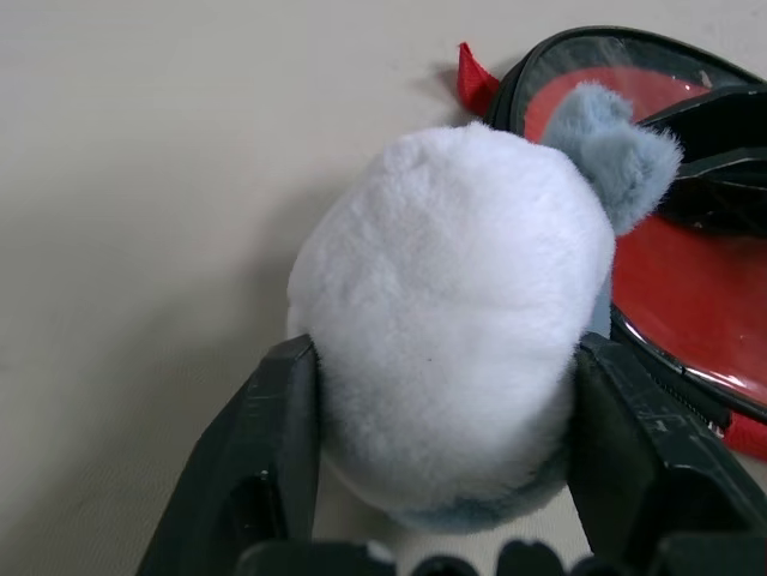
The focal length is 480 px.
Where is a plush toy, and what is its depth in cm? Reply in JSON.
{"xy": [451, 336], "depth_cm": 7.6}
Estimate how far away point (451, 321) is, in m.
0.08
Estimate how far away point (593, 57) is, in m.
0.19
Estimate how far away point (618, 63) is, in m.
0.20
